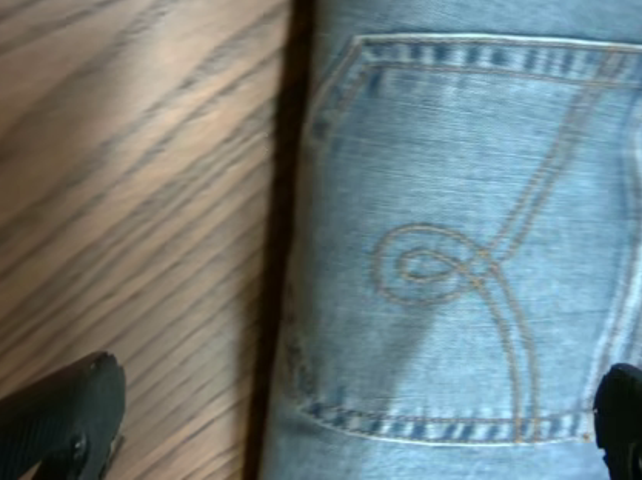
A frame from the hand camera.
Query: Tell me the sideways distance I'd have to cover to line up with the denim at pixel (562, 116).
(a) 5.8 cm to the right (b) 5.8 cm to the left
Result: a
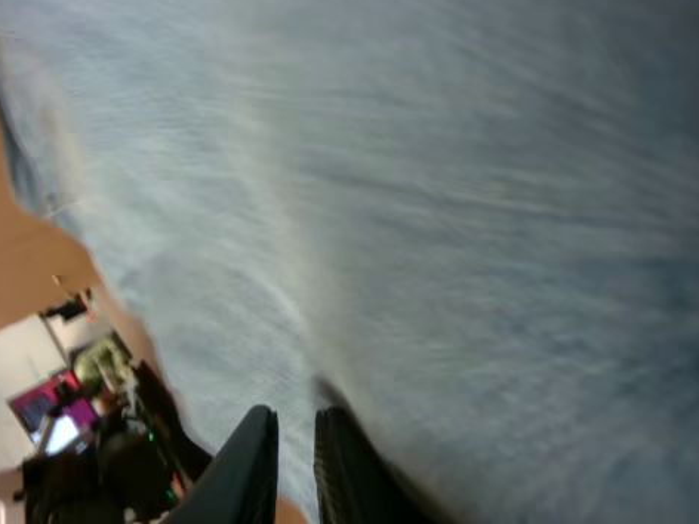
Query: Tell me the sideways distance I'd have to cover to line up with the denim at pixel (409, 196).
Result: 1.8 cm to the right
